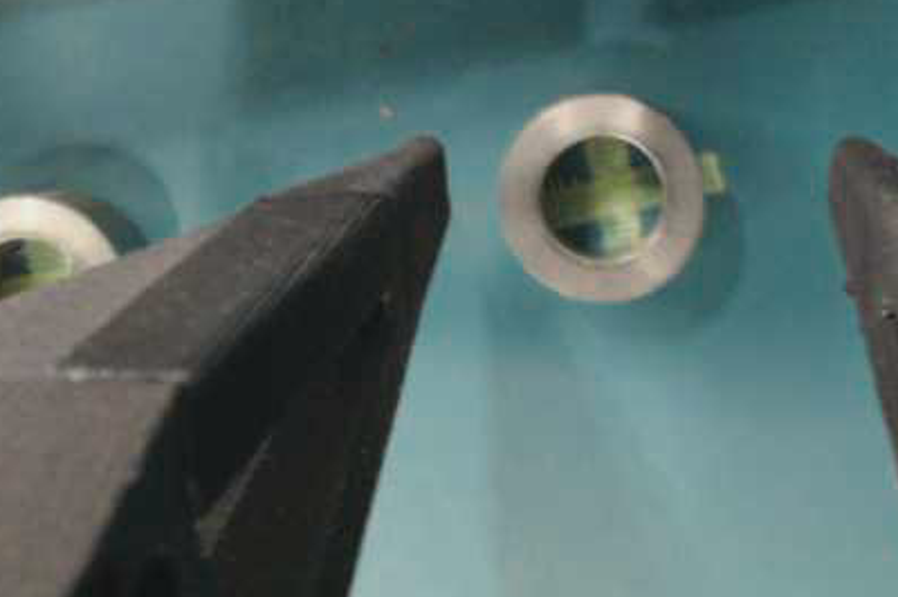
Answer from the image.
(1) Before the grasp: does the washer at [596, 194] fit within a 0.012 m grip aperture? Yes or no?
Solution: No.
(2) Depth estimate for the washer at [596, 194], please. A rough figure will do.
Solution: Looking through the camera, the washer at [596, 194] is about 7 in away.
